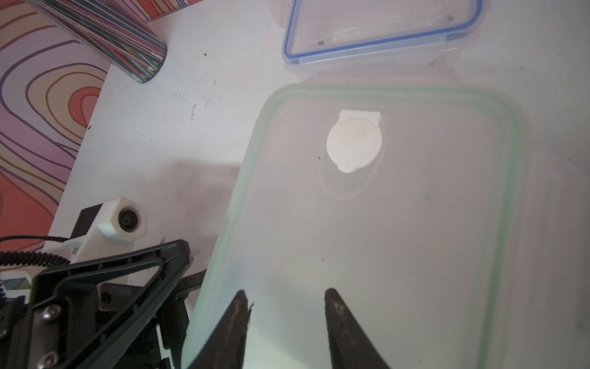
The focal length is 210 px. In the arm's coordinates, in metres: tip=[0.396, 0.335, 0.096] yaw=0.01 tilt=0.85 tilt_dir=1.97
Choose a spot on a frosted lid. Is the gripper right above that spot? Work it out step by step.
Frosted lid: at (332, 28)
Going straight down, the gripper lands at: (326, 282)
Error right in the picture ~ 0.019 m
Error up in the picture ~ 0.241 m
Picture right, in the arm's axes = (cos(yaw), sin(yaw)) = (cos(0.01), sin(0.01)) = (1.000, 0.010)
Picture up, in the arm's axes = (-sin(yaw), cos(yaw)) = (-0.010, 1.000)
Move = error right * picture right + error up * picture up = 0.019 * (1.000, 0.010) + 0.241 * (-0.010, 1.000) = (0.017, 0.241) m
Goal = tip + move = (0.396, 0.335) + (0.017, 0.241) = (0.413, 0.576) m
Distance to move = sqrt(0.017**2 + 0.241**2) = 0.242 m
Lined up (within 0.02 m)? 0.242 >= 0.02, so no
